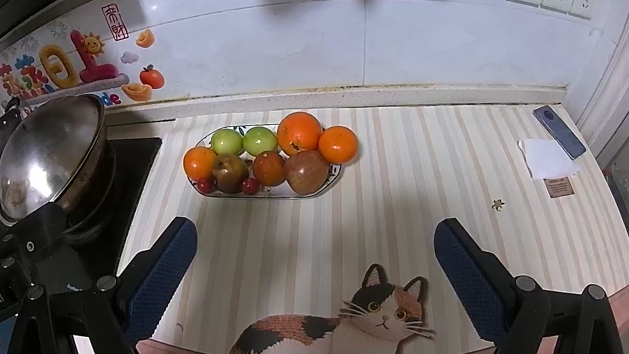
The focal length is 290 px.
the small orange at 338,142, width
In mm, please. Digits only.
61
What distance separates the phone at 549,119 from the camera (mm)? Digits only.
523
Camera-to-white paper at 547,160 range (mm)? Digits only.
457
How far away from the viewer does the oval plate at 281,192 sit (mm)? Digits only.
464
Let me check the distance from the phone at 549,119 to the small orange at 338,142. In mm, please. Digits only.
520
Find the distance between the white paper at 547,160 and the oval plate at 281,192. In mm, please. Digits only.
529
